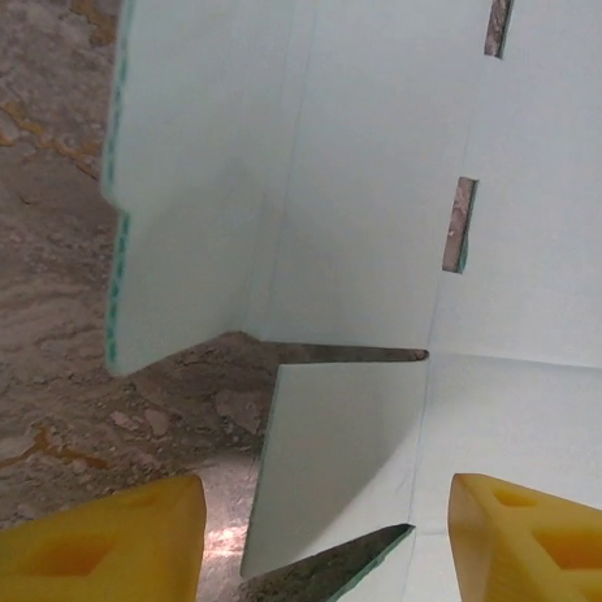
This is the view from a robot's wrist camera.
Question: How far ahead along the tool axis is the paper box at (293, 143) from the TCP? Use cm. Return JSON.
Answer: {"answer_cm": 3.1}

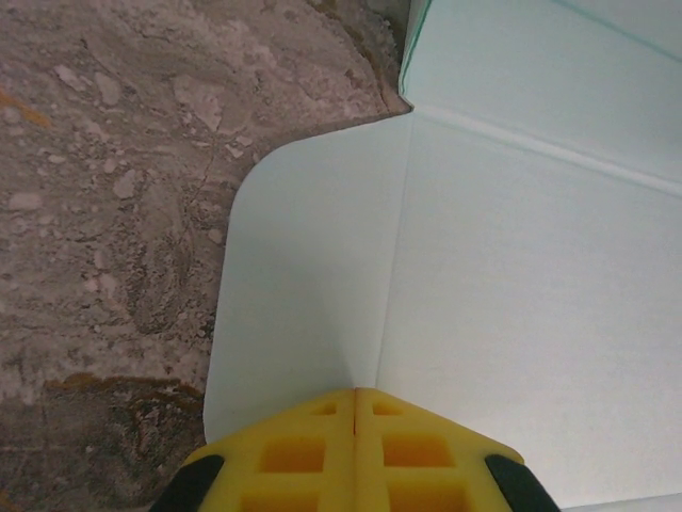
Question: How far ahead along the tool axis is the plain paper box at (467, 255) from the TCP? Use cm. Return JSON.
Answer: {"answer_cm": 2.7}

